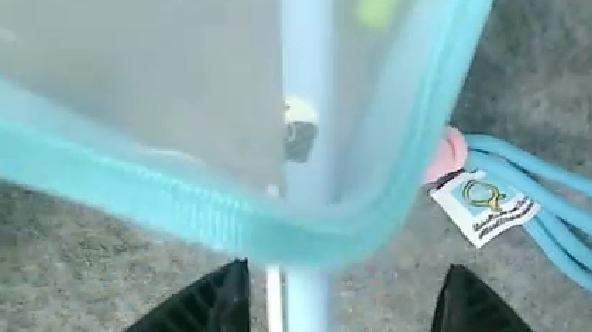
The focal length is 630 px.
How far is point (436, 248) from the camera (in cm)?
22.8
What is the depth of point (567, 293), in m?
0.234
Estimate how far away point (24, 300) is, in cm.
23.9
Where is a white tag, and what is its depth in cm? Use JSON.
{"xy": [482, 206], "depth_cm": 22.1}
